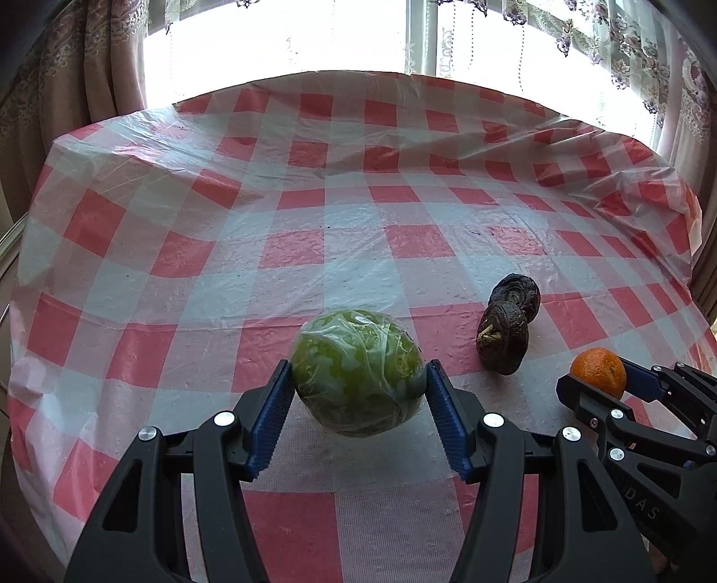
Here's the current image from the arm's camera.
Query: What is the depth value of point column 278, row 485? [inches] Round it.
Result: Estimated at 4 in.
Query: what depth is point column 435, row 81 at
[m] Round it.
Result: About 0.39 m.
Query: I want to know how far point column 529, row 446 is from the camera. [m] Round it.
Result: It's 0.06 m away.
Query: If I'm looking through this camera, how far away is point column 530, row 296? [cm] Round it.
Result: Looks like 16 cm.
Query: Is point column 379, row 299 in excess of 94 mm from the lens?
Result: Yes.
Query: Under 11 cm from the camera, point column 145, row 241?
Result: No.
